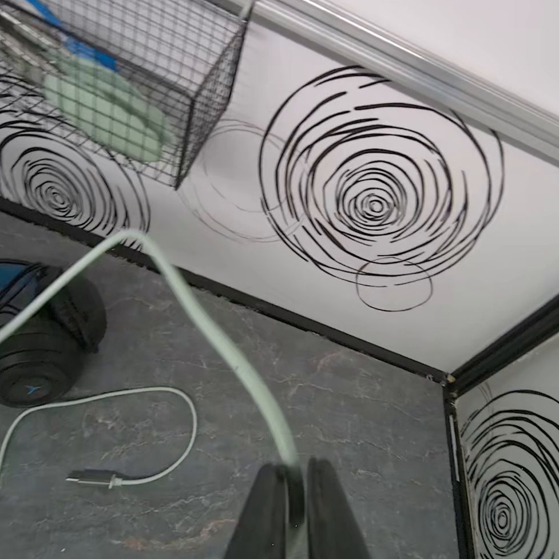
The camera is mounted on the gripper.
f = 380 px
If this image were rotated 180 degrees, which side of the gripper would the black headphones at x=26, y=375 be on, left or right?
right
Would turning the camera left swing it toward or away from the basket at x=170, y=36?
toward
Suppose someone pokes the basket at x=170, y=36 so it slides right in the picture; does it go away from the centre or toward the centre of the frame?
toward the centre
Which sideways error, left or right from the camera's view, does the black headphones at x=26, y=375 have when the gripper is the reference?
left
